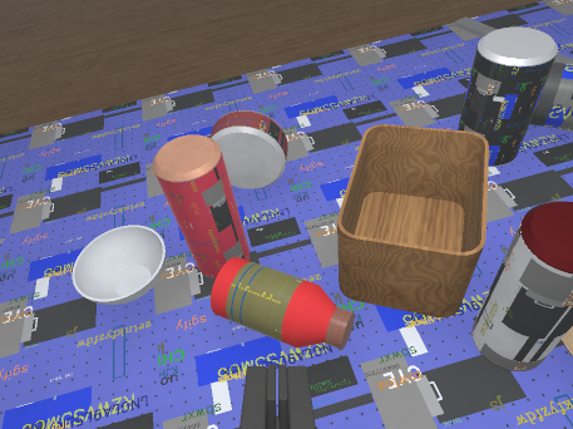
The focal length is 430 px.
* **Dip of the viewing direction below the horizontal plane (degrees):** 47
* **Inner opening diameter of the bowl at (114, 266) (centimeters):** 8
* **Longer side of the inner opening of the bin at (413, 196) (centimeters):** 13
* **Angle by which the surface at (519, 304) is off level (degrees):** 90
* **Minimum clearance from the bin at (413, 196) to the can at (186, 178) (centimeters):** 9
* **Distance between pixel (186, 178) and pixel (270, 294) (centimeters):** 11
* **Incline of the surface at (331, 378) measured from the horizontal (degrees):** 0
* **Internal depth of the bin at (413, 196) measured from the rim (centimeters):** 8
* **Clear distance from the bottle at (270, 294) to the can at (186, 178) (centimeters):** 1
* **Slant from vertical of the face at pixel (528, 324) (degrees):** 0
